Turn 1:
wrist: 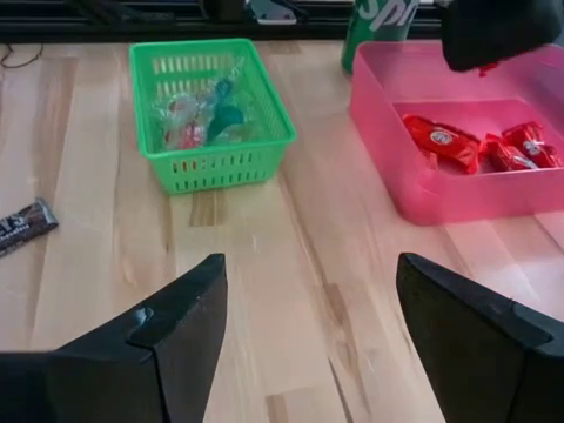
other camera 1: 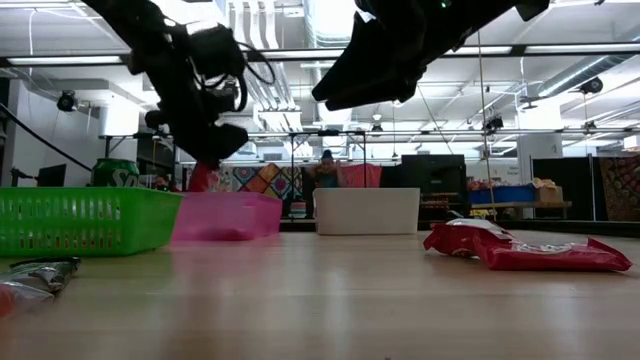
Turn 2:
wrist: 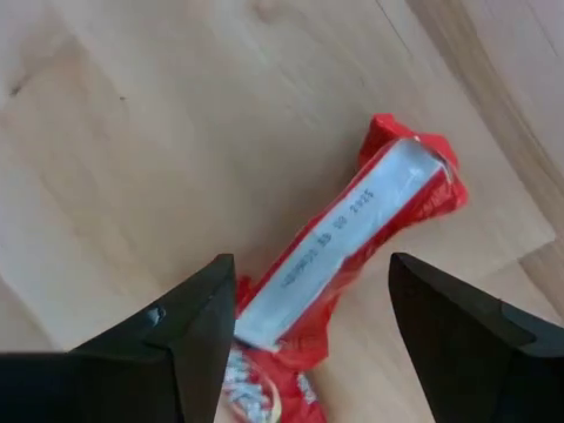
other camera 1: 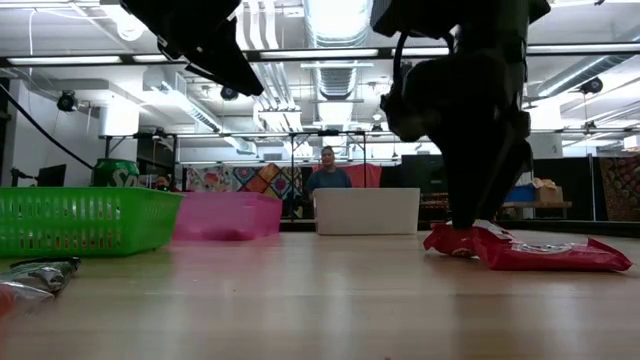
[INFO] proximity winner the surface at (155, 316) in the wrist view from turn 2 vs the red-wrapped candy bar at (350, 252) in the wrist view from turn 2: the surface at (155, 316) in the wrist view from turn 2
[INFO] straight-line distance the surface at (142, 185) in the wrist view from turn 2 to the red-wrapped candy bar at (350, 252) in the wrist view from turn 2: 7.9 centimetres
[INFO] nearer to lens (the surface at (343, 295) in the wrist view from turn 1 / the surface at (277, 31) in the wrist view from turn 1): the surface at (343, 295) in the wrist view from turn 1
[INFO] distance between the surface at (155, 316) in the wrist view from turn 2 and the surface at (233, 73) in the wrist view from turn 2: 8.2 centimetres
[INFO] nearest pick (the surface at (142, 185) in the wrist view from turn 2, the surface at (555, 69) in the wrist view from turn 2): the surface at (555, 69) in the wrist view from turn 2
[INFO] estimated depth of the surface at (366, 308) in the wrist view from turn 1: 26.5 centimetres
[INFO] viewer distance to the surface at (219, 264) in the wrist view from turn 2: 9.5 centimetres
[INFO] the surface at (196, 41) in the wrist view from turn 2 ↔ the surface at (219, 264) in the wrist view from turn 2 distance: 7.2 centimetres
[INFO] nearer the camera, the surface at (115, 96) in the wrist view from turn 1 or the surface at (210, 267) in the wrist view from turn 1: the surface at (210, 267) in the wrist view from turn 1
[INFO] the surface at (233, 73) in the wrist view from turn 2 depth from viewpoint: 12.1 centimetres
